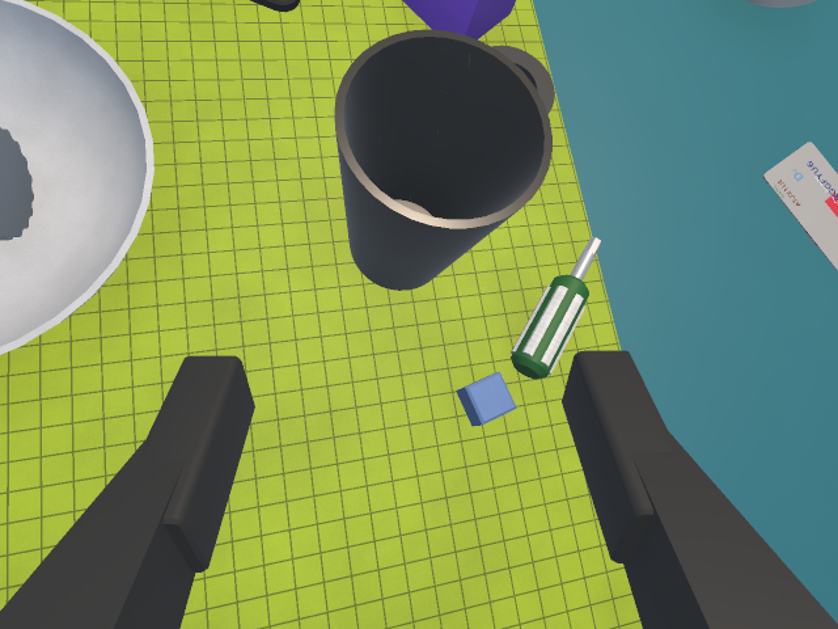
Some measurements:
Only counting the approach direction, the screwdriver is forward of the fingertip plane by 5.1 inches.
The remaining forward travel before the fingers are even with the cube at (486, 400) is 3.7 inches.
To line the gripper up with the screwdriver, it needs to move 2.9 inches to the right.
